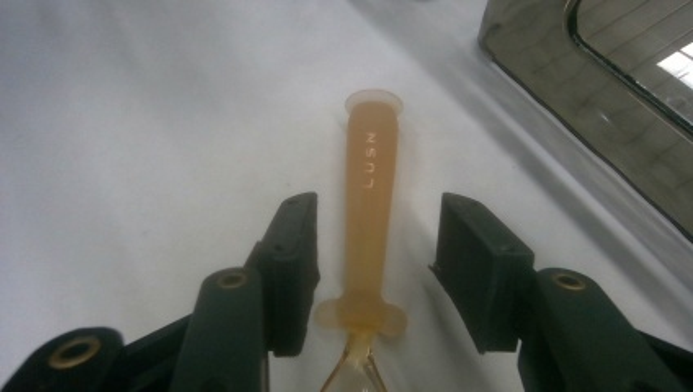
spatial distance the amber spoon handle at (370,213) to pixel (242,337) (m):
0.070
proximity winner the white table at (147,123) vs the amber spoon handle at (370,213):
amber spoon handle
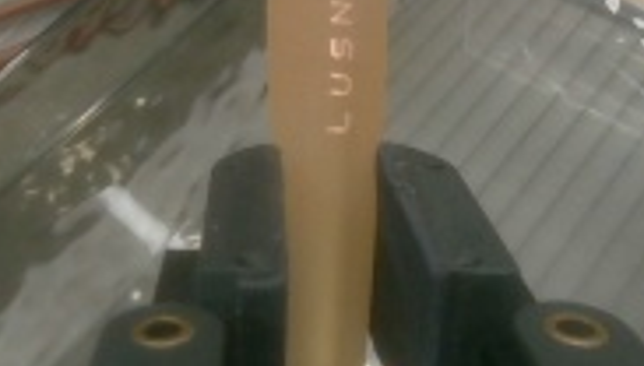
spatial distance the pale peach handle at (329,33) to pixel (153,339) (m):
0.042
proximity winner the pale peach handle at (329,33) vs pixel (205,47):
pale peach handle at (329,33)
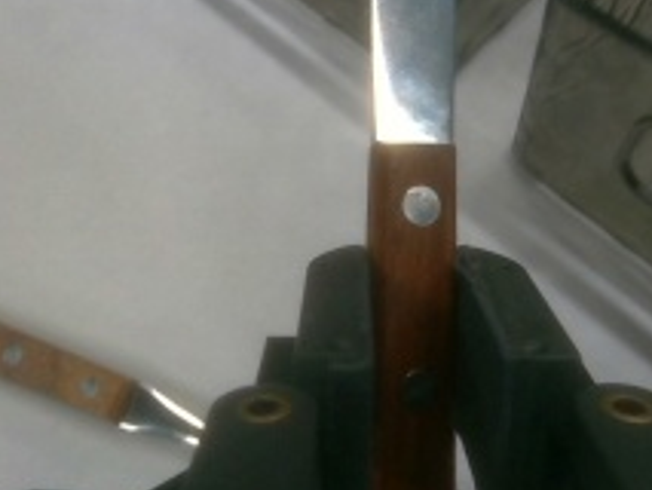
spatial distance pixel (90,301) to pixel (580,418) (m):
0.177
proximity winner pixel (81,81) vs pixel (580,418):
pixel (580,418)
